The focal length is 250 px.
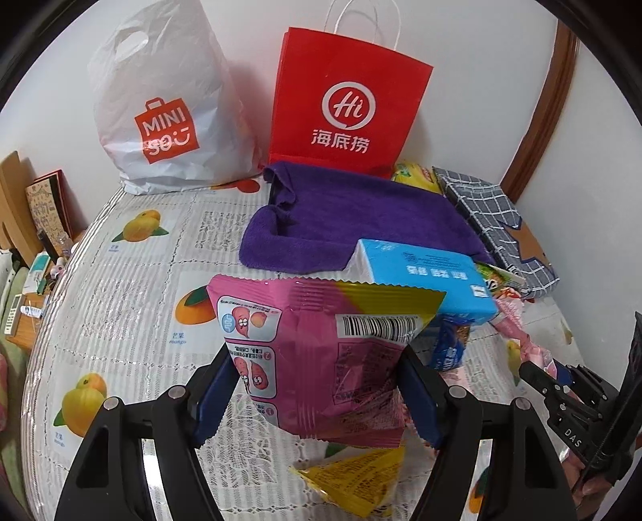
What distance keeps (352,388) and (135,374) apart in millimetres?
187

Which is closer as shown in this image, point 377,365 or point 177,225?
point 377,365

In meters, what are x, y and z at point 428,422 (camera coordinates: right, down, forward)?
(0.036, 0.047, 0.064)

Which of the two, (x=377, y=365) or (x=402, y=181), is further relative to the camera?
(x=402, y=181)

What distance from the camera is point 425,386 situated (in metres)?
0.073

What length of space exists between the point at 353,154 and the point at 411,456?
1.389 feet

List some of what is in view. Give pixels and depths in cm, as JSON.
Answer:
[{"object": "purple towel", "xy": [349, 217], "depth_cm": 36.1}, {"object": "fruit-print tablecloth", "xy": [133, 305], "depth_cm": 19.8}, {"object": "red paper bag", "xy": [345, 108], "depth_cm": 31.6}, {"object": "white plastic bag", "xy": [161, 112], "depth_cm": 22.8}, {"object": "yellow snack bag", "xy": [357, 477], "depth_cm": 10.9}]

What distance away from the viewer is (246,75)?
1.052 ft

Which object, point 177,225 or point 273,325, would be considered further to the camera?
point 177,225

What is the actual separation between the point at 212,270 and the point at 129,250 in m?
0.123

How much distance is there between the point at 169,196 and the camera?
32.0cm

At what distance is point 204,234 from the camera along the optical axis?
28.2cm

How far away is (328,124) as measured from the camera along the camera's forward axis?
0.336 metres

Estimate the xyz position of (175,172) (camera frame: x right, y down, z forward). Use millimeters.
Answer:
(-216, -162, 307)

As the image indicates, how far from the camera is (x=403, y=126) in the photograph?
13.31 inches

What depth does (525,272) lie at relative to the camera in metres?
0.345

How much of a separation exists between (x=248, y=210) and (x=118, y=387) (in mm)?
276

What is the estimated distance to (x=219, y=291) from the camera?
96mm
